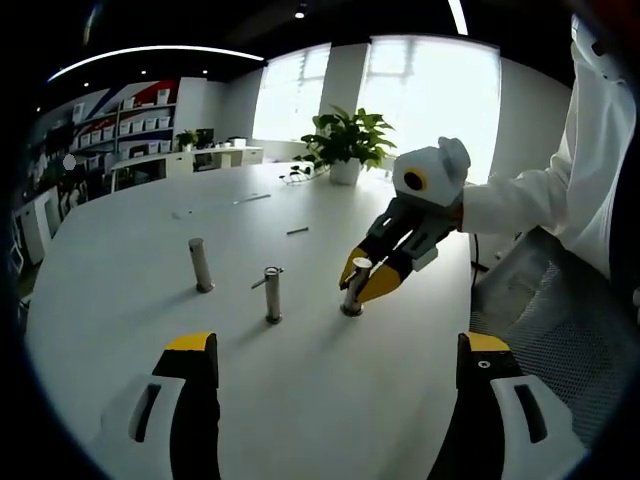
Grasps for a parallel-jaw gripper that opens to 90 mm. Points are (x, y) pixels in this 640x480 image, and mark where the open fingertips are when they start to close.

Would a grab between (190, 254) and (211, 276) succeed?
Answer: Yes

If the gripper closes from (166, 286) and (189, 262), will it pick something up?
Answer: No

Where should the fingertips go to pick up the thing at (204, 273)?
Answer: [[184, 267], [215, 261]]

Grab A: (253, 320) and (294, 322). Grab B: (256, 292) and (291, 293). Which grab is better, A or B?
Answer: B

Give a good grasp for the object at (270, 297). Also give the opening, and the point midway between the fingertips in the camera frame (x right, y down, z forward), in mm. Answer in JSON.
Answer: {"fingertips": [[261, 292], [283, 301]], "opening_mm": 25, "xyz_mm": [-60, 51, 196]}

